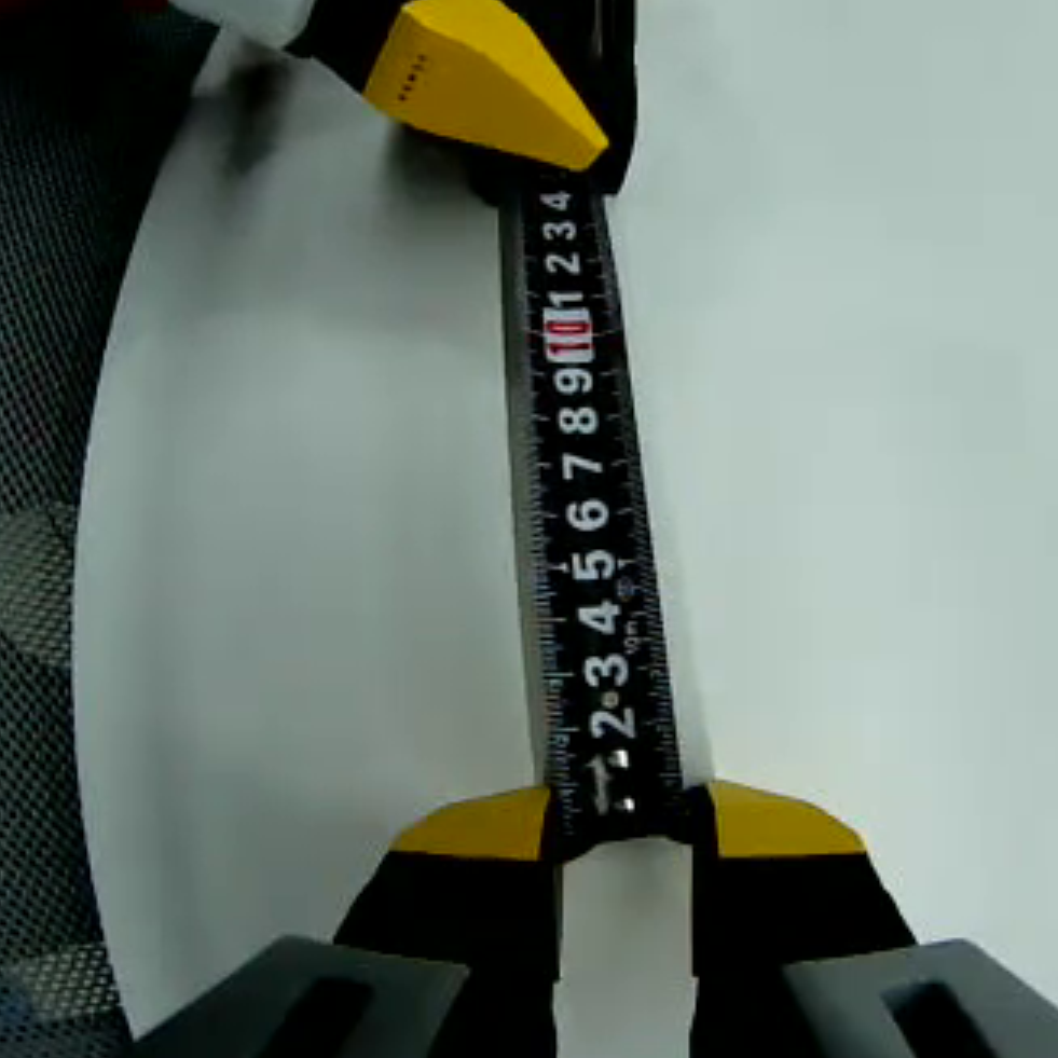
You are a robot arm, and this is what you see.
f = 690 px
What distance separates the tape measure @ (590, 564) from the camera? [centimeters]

12.0 centimeters.

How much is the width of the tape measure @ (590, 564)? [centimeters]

2.3 centimeters.

